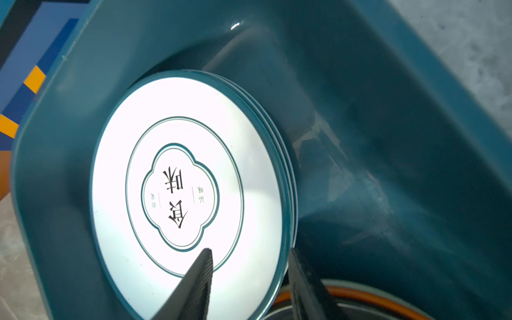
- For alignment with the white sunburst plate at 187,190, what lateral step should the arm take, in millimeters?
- Close to 49 mm to the left.
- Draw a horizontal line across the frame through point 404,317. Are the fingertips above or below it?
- In the frame, the fingertips are above point 404,317.
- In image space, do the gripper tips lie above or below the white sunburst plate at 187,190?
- The gripper tips appear below the white sunburst plate at 187,190 in the image.
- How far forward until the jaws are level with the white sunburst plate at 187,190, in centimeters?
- Looks like 4.9 cm.
